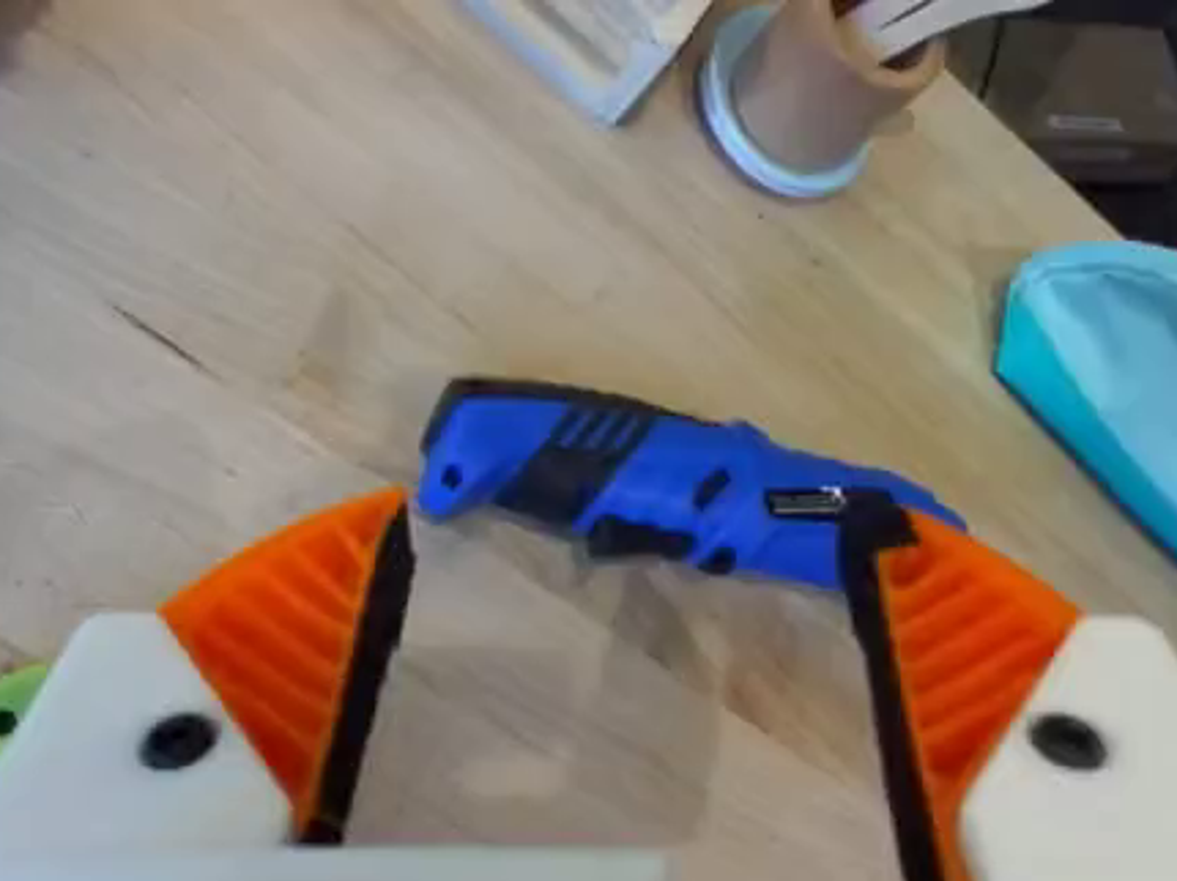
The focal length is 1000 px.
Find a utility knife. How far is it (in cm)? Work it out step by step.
Pixel: (661, 493)
Endpoints: (677, 560), (708, 421)
Apparent span = √((708 - 677)² + (560 - 421)²) = 142 px
Actual span ≈ 4.4 cm
Distance = focal length × actual span / apparent span = 1000 × 4.4 / 142 = 31.0 cm
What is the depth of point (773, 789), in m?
0.351
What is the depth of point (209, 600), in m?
0.145
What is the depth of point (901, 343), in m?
0.419
